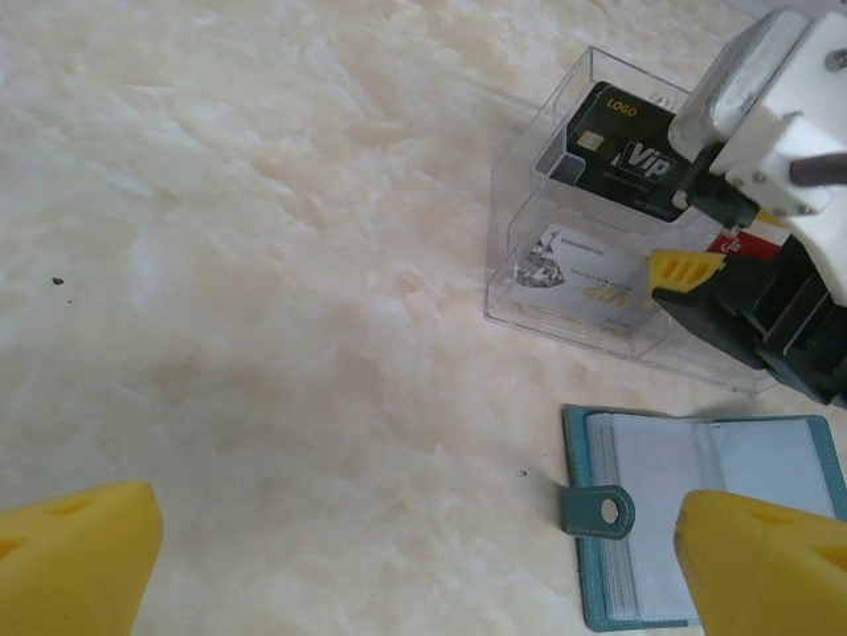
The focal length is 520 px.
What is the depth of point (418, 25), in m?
0.355
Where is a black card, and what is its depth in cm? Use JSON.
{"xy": [618, 158], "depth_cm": 26.2}
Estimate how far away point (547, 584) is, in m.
0.235
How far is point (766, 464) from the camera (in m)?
0.291
